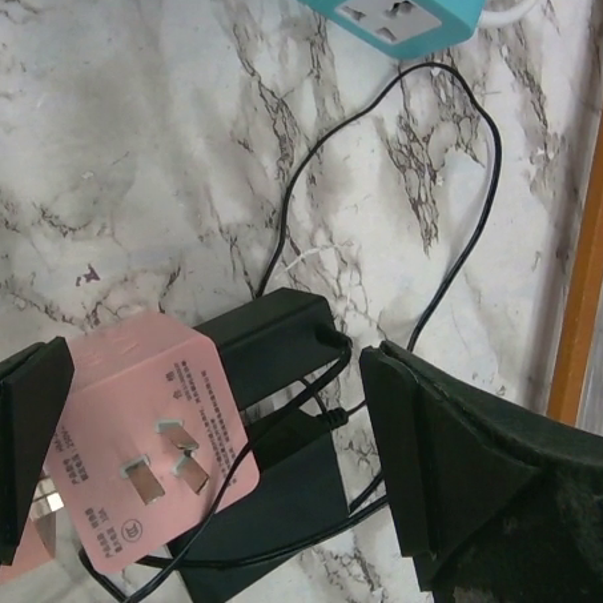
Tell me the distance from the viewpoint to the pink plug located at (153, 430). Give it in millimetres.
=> roughly 159 mm
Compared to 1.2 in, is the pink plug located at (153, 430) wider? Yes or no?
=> yes
